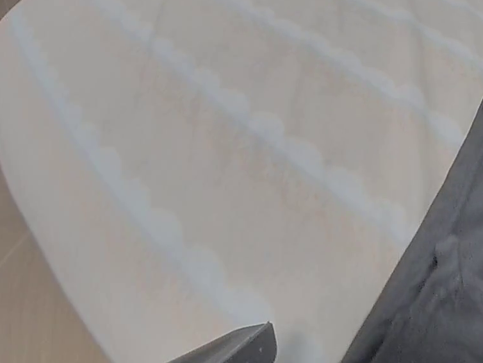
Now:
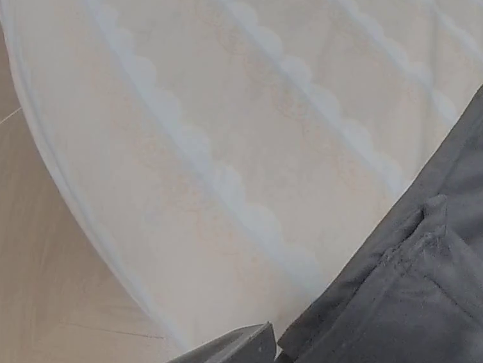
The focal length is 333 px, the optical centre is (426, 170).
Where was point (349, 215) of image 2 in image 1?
[348, 280]
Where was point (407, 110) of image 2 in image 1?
[401, 142]
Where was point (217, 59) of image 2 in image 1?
[182, 134]
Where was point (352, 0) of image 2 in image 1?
[321, 37]
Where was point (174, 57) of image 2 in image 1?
[139, 141]
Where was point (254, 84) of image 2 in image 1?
[223, 152]
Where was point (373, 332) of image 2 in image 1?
out of view
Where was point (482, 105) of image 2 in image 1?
out of view
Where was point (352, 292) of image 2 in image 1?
out of view
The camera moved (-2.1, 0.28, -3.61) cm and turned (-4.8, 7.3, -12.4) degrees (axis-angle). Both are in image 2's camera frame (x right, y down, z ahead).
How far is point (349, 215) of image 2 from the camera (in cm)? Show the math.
Match in image 1: (348, 280)
Lens distortion: small
Corrected for the turn = (348, 280) rotated by (4.8, -7.3, 12.4) degrees = (285, 230)
Parallax in x = 285 - 349 = -64 px
Pixels from centre = 285 - 426 = -141 px
Depth = (focal length · move right - pixels from centre · move ahead) / parallax = (333 · (-2.1) - (-141) · (-3.61)) / (-64) = (-699.3 - 509.01) / (-64) = -1208.31 / (-64) = 18.9 cm
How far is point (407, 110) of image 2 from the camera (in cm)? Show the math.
Match in image 1: (401, 142)
Lens distortion: small
Corrected for the turn = (401, 142) rotated by (4.8, -7.3, 12.4) degrees = (367, 104)
Parallax in x = 367 - 407 = -40 px
Pixels from centre = 367 - 426 = -59 px
Depth = (focal length · move right - pixels from centre · move ahead) / parallax = (333 · (-2.1) - (-59) · (-3.61)) / (-40) = (-699.3 - 212.99) / (-40) = -912.29 / (-40) = 22.8 cm
